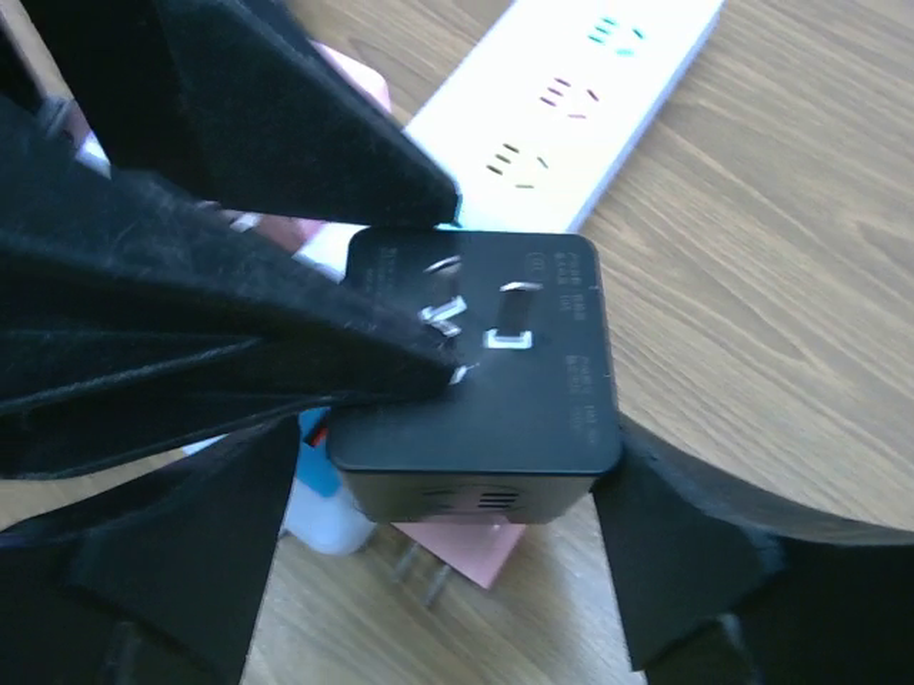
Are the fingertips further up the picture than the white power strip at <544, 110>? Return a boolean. False.
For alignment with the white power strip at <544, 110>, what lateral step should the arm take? Right by 4.1 centimetres.
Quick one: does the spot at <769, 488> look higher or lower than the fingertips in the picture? Lower.
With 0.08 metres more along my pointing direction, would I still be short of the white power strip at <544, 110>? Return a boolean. True
